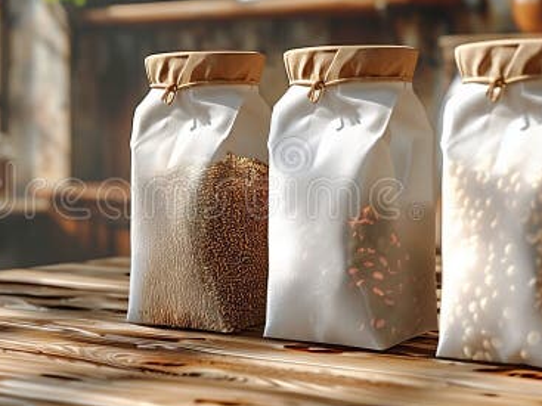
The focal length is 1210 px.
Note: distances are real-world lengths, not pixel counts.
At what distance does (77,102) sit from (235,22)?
50cm

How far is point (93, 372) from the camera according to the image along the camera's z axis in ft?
2.57

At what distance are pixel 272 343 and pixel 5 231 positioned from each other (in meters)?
2.33

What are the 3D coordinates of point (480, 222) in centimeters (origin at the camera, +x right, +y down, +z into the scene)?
(14, 1, 81)

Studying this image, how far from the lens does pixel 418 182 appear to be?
882 mm

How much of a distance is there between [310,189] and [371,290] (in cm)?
8

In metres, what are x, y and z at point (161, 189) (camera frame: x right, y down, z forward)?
(-0.09, -0.01, 0.95)

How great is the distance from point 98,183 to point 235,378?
2.60 meters

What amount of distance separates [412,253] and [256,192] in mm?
134

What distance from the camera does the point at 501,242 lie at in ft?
2.64

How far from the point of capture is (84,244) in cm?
318

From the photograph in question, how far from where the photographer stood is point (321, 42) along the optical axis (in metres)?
3.23

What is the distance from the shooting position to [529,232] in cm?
79

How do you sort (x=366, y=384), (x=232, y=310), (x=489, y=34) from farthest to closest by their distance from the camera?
1. (x=489, y=34)
2. (x=232, y=310)
3. (x=366, y=384)

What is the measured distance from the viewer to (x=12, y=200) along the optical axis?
3.25 metres

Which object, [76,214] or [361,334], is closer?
[361,334]

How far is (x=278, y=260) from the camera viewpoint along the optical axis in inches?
35.4

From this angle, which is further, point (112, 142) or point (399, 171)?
point (112, 142)

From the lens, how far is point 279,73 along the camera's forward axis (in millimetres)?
3221

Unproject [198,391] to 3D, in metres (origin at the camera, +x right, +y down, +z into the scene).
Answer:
(-0.04, 0.11, 0.73)

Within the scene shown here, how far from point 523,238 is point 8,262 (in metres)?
2.49

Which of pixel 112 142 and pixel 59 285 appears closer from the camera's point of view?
pixel 59 285

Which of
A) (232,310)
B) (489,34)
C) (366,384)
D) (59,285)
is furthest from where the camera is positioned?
(489,34)
